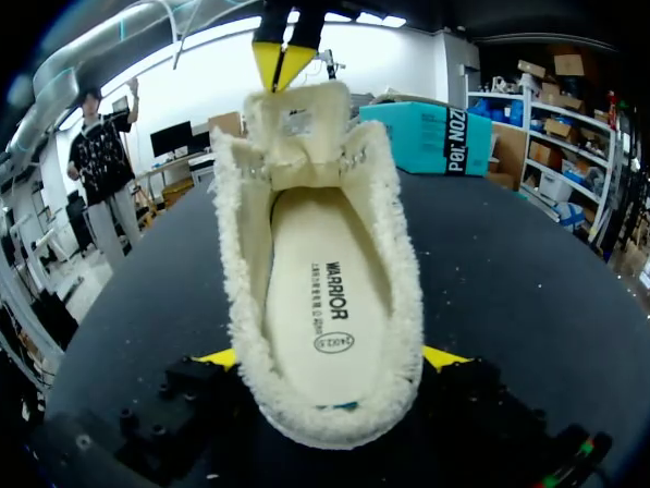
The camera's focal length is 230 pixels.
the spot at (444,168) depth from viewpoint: 41cm.
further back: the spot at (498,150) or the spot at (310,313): The spot at (498,150).
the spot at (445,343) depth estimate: 11cm.
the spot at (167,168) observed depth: 225cm.
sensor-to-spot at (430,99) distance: 154cm.
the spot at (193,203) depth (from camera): 38cm.
